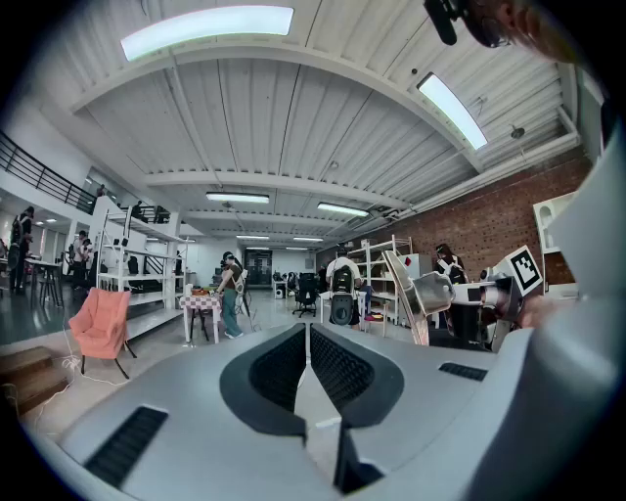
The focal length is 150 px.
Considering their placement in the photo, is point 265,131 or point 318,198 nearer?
point 265,131

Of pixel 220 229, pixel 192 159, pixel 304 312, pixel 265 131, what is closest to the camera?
pixel 265 131

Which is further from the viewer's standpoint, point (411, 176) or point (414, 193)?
point (414, 193)

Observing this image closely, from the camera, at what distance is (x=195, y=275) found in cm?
492.4

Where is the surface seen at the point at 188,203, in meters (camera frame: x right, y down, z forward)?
(-3.102, -1.219, 3.068)

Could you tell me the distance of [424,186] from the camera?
2503 mm

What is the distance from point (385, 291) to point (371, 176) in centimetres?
298.0

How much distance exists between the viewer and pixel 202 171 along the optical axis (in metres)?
2.037

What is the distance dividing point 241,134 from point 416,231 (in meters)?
3.939

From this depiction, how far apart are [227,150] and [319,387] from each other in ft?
10.567

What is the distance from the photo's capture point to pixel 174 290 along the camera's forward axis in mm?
2794

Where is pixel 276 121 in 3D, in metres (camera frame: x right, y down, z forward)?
(-0.380, -1.495, 1.369)

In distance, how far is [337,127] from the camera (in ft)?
4.804

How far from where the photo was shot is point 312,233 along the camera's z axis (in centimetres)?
556.7

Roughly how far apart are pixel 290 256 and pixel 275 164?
393.1 centimetres

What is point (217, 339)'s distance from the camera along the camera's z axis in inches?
74.01

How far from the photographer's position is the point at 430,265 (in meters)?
2.549

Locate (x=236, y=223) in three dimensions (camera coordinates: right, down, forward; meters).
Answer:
(-2.498, -0.920, 4.713)

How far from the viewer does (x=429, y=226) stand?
2751 millimetres

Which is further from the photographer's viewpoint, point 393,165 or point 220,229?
point 220,229

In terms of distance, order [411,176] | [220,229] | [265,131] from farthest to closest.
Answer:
1. [220,229]
2. [411,176]
3. [265,131]

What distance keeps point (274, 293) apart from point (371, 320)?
418.7 cm

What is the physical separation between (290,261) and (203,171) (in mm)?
4218
